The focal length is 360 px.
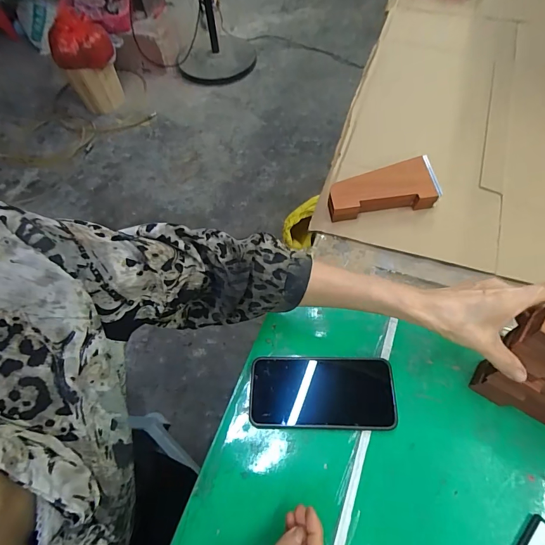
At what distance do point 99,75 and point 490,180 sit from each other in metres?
1.64

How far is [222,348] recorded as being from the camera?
3.786 feet

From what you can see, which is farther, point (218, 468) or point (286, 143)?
point (286, 143)

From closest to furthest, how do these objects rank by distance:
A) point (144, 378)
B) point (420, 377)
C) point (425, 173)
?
point (420, 377), point (425, 173), point (144, 378)

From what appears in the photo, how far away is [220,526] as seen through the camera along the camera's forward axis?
1.207 feet

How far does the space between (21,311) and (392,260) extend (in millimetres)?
440

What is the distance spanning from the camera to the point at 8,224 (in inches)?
8.25

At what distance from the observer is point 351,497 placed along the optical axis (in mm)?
372

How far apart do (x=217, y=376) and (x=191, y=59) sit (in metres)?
1.66

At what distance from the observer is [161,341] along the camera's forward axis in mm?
1171

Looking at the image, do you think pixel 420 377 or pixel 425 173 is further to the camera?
pixel 425 173

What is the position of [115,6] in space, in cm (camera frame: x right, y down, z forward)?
(-76.3, -129.4, 176.7)

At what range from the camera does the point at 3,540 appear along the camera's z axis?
0.704ft

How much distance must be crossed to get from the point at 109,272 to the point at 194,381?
925mm

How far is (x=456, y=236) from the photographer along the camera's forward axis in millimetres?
521

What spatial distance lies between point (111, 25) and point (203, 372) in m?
1.76

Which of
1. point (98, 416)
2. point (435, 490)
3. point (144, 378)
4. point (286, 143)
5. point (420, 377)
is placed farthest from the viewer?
point (286, 143)

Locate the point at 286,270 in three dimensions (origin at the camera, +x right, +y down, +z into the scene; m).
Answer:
(0.014, -0.002, 0.349)

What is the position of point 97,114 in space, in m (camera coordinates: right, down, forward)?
(-0.860, -0.779, 1.789)

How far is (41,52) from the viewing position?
206.1 centimetres

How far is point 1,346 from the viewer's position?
210 millimetres

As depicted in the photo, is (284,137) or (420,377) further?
(284,137)

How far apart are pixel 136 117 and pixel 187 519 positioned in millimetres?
1867
